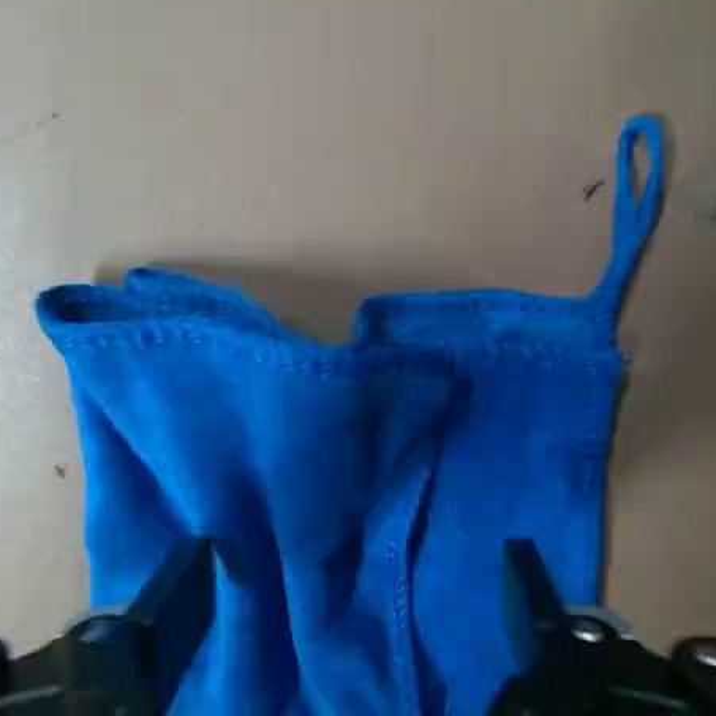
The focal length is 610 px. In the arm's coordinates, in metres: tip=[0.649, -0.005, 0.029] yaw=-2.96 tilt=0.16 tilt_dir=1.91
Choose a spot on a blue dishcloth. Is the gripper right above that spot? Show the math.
Blue dishcloth: pixel (346, 478)
Going straight down, the gripper lands at: (362, 539)
Offset right in the image: about -0.003 m
Offset up in the image: about 0.022 m
Image right, in the arm's axes = (cos(yaw), sin(yaw)) = (cos(-2.96), sin(-2.96)) = (-0.984, -0.181)
Image up, in the arm's axes = (-sin(yaw), cos(yaw)) = (0.181, -0.984)
Move = offset right * image right + offset up * image up = -0.003 * (-0.984, -0.181) + 0.022 * (0.181, -0.984) = (0.007, -0.021) m
Target = tip + move = (0.649, -0.005) + (0.007, -0.021) = (0.656, -0.026) m
Length of the move = sqrt(0.007^2 + (-0.021)^2) = 0.022 m
Lined up (within 0.02 m)? 0.022 >= 0.02, so no
